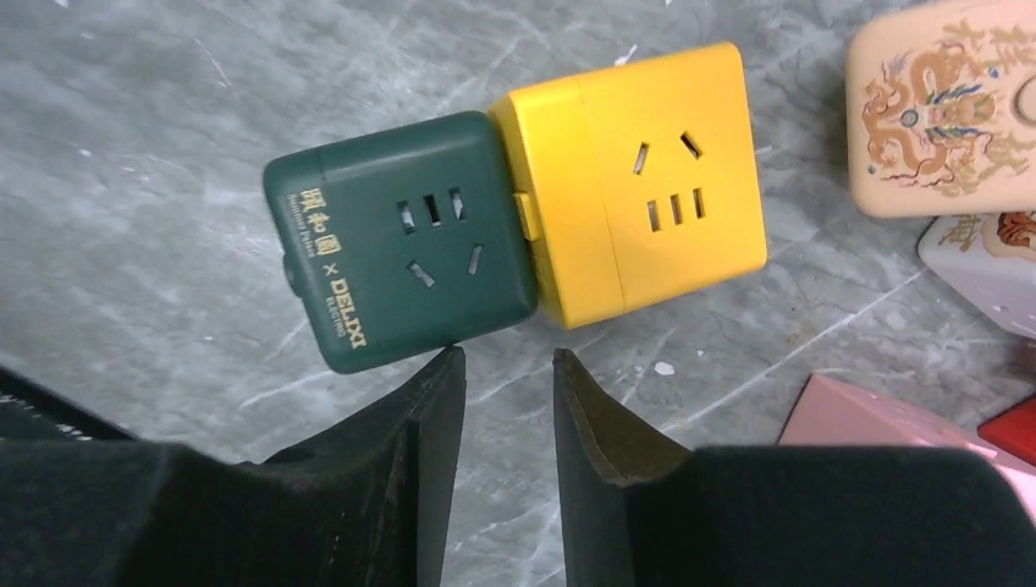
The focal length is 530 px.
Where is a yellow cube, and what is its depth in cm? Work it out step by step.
Position in the image: (648, 184)
Opposite edges: (612, 68), (672, 298)
Span in the image = sqrt((672 - 612)**2 + (298 - 68)**2) = 238 px
Real span ~ 5.8 cm
Depth = focal length * real span / span in the image = 530 * 5.8 / 238 = 12.9 cm
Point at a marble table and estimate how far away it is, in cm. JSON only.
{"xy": [148, 111], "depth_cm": 16.9}
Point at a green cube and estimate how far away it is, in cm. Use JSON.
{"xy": [402, 251], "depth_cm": 13.0}
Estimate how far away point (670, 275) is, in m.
0.134
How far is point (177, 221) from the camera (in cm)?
17.8
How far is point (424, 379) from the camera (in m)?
0.114
